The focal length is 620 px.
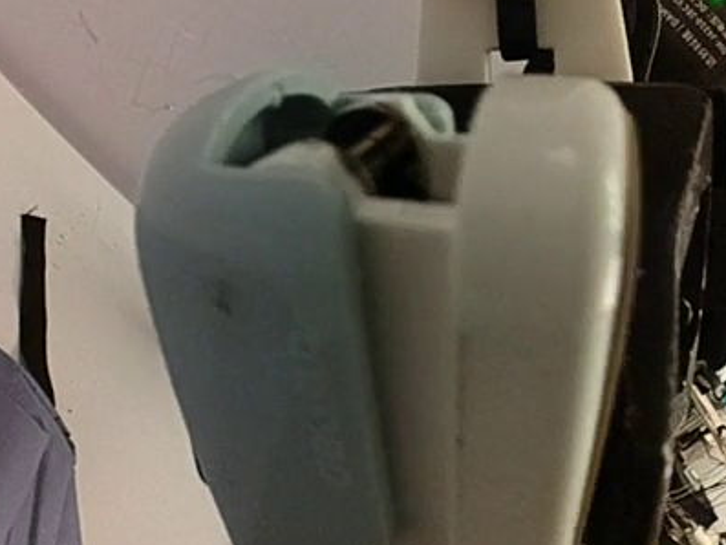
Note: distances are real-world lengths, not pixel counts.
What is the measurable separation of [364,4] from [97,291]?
0.402m

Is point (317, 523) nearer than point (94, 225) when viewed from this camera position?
Yes

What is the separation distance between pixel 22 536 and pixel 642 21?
359 mm

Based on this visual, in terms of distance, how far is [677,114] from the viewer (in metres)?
0.089

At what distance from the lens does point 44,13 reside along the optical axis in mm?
638

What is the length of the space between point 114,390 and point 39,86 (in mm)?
402

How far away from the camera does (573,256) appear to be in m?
0.039

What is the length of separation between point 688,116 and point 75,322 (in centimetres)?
55.0

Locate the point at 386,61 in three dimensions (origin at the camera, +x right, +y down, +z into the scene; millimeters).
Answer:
(23, -227, 646)

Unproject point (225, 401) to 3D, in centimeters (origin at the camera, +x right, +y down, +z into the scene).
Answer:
(-1.2, 1.1, 5.3)

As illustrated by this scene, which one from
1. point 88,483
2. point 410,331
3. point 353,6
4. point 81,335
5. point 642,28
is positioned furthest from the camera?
point 353,6

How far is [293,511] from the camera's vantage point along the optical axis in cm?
5.7

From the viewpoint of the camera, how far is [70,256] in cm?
57.5

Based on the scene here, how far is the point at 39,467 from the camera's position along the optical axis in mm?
315

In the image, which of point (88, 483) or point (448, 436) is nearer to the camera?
point (448, 436)

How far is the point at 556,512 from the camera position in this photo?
0.157 ft

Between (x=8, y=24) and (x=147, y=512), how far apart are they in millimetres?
585

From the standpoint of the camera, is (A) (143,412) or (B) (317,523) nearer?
(B) (317,523)

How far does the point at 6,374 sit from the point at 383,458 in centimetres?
35.1

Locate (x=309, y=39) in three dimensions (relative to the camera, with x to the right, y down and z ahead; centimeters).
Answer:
(-6.1, -25.0, 64.0)

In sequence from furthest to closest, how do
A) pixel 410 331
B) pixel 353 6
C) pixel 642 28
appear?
pixel 353 6, pixel 642 28, pixel 410 331

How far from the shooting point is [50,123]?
0.696 meters

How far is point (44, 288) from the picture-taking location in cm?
52.4
